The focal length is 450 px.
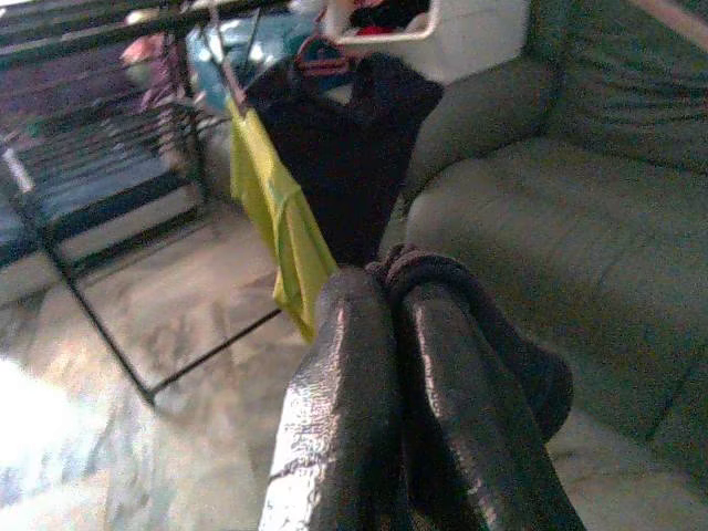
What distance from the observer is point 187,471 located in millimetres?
883

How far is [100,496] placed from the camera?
34.02 inches

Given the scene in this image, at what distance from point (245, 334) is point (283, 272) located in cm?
63.4

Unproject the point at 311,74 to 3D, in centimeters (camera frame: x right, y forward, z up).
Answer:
(-6.7, 64.9, 27.4)

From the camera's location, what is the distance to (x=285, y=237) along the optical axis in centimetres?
52.5

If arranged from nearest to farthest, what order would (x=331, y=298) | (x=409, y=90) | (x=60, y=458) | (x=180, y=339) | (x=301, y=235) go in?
(x=331, y=298), (x=301, y=235), (x=409, y=90), (x=60, y=458), (x=180, y=339)

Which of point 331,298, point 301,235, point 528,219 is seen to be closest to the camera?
point 331,298

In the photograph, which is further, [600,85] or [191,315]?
[191,315]

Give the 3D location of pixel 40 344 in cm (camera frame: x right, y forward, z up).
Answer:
(-86.8, 122.6, -21.8)

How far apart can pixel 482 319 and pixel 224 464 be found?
933 millimetres

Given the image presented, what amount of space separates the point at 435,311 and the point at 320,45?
0.65 metres

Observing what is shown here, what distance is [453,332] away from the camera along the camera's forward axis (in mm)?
71

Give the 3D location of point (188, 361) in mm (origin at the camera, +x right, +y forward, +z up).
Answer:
(-416, 1107, -237)

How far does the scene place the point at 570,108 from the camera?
3.337 ft

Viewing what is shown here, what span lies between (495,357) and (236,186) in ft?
2.37

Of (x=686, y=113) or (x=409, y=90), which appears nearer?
(x=409, y=90)

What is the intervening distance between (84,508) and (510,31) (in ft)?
4.36

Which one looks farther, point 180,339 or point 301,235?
point 180,339

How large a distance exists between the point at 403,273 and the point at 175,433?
1019mm

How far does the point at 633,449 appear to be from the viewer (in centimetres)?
82.2

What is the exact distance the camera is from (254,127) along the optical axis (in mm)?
527

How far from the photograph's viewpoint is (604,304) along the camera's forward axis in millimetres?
649

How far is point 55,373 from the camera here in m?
1.13
